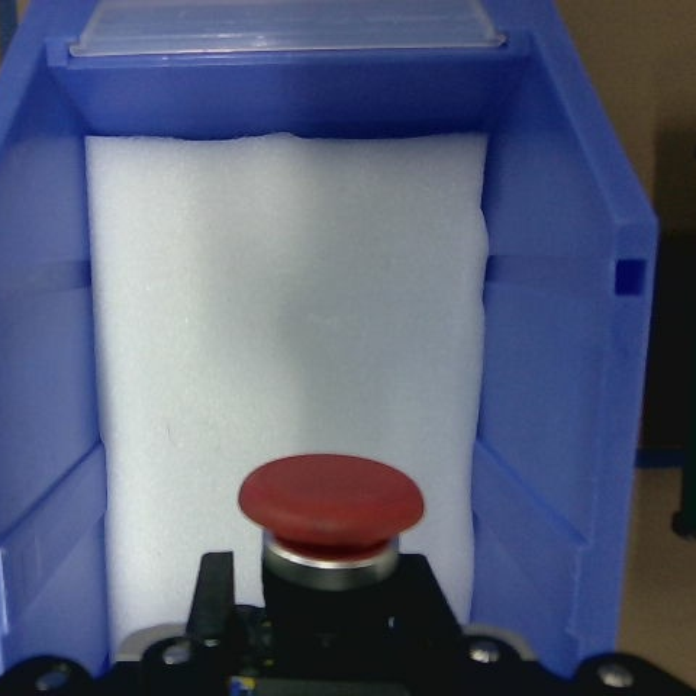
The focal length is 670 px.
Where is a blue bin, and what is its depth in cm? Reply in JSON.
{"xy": [572, 224], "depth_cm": 21.2}
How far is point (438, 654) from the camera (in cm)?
11.3
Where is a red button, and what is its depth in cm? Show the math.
Location: (340, 503)
Opposite edges: (239, 506), (422, 506)
Size in the image = 422 − 239 = 183 px
True size ≈ 3.8 cm
Distance from the camera = focal length × true size ÷ size in the image = 670 × 3.8 ÷ 183 = 13.9 cm
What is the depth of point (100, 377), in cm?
30.6
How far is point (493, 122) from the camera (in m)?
0.279
